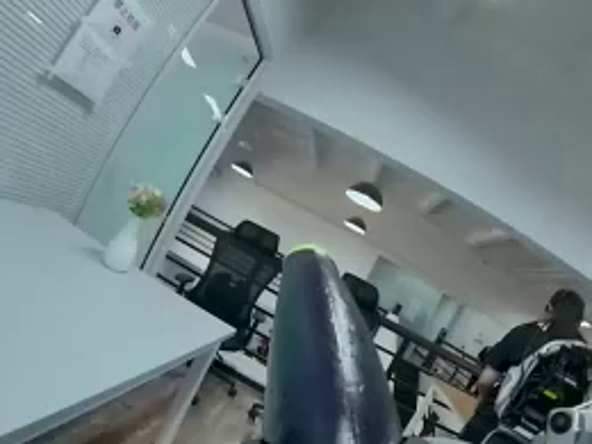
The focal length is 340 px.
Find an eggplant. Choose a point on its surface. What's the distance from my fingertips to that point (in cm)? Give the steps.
Where the fingertips would meet: at (365, 429), depth ≈ 11.0 cm
Eggplant: at (329, 397), depth ≈ 10.1 cm
Forward = object depth - fingertip depth = 10.1 - 11.0 = -0.9 cm
Right of the fingertips ≈ -1.2 cm
Down from the fingertips ≈ -1.5 cm
Total distance = sqrt(forward^2 + right^2 + down^2) = sqrt((-0.9)^2 + (-1.2)^2 + (-1.5)^2) = 2.1 cm
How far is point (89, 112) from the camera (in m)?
1.291
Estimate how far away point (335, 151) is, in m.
4.926
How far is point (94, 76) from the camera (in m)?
1.194
